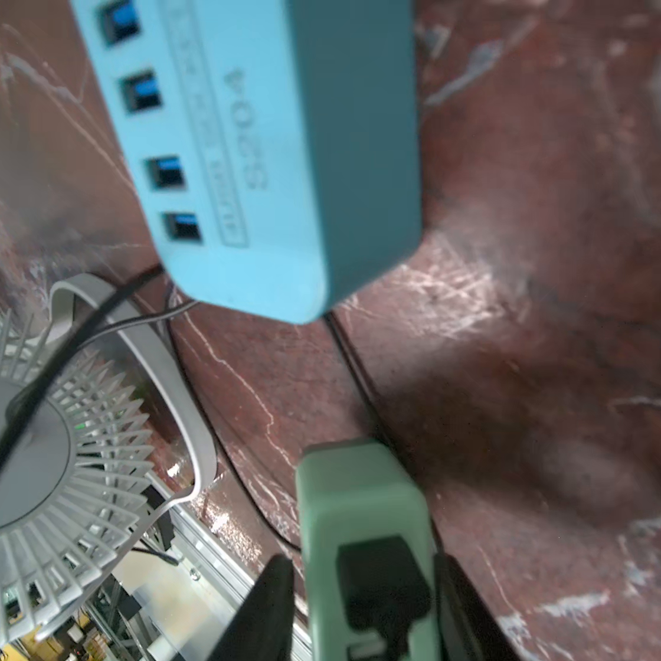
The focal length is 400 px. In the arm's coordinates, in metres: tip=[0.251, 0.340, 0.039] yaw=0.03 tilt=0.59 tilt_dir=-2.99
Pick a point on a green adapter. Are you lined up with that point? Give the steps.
Green adapter: pixel (357, 491)
Spot straight below the gripper: (363, 576)
Gap right in the image ≈ -0.003 m
Gap up in the image ≈ 0.022 m
Image right, in the arm's axes = (cos(yaw), sin(yaw)) = (cos(0.03), sin(0.03)) = (1.000, 0.030)
Image up, in the arm's axes = (-sin(yaw), cos(yaw)) = (-0.030, 1.000)
Move = gap right × image right + gap up × image up = -0.003 × (1.000, 0.030) + 0.022 × (-0.030, 1.000) = (-0.004, 0.022) m
New position = tip + move = (0.251, 0.340) + (-0.004, 0.022) = (0.247, 0.362) m
Distance to move = √((-0.004)² + 0.022²) = 0.022 m
Lined up (within 0.02 m)? 0.022 ≥ 0.02, so no
